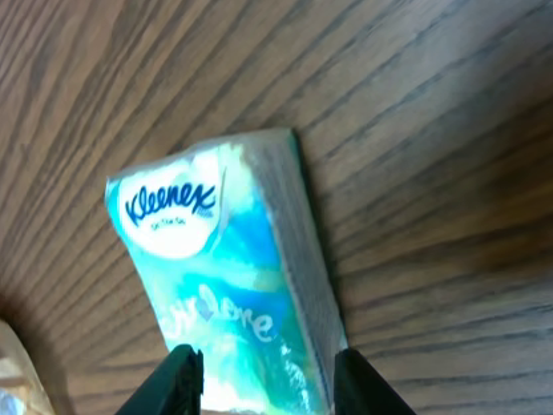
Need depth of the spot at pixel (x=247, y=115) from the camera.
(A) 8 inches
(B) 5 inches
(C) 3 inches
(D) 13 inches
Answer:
(B) 5 inches
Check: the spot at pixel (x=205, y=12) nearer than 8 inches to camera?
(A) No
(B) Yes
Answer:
(B) Yes
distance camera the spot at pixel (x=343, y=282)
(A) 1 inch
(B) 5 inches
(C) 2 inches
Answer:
(B) 5 inches
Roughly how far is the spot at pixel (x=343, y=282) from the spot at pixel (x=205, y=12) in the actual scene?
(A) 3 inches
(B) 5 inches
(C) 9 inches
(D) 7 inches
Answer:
(A) 3 inches
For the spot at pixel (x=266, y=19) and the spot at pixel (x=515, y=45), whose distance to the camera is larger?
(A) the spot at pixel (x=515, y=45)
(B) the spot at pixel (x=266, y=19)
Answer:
(B) the spot at pixel (x=266, y=19)
